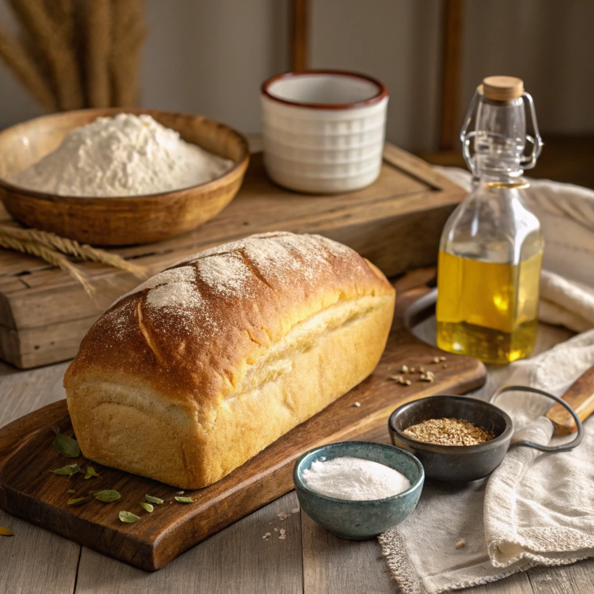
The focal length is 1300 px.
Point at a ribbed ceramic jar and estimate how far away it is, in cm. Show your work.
Location: (323, 129)
Endpoints: (263, 133), (385, 127)
Span in pixels = √((385 - 263)² + (133 - 127)²) = 122 px
Real span ≈ 10.7 cm
Depth = focal length · real span / span in pixels = 1300 · 10.7 / 122 = 114.0 cm
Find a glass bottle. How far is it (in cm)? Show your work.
Location: (493, 233)
Endpoints: (486, 362), (504, 76)
Span in pixels = √((504 - 486)² + (362 - 76)²) = 287 px
Real span ≈ 21.4 cm
Depth = focal length · real span / span in pixels = 1300 · 21.4 / 287 = 96.9 cm
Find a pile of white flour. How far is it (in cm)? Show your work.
Location: (122, 162)
Endpoints: (14, 176), (231, 162)
Span in pixels = √((231 - 14)² + (176 - 162)²) = 217 px
Real span ≈ 17.6 cm
Depth = focal length · real span / span in pixels = 1300 · 17.6 / 217 = 105.4 cm
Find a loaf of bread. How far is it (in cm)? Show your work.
Location: (225, 355)
Endpoints: (76, 431), (382, 275)
Span in pixels = √((382 - 76)² + (431 - 275)²) = 343 px
Real span ≈ 22.0 cm
Depth = focal length · real span / span in pixels = 1300 · 22.0 / 343 = 83.4 cm
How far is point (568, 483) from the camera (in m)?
0.838
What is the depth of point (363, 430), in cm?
89.0
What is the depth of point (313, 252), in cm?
91.2
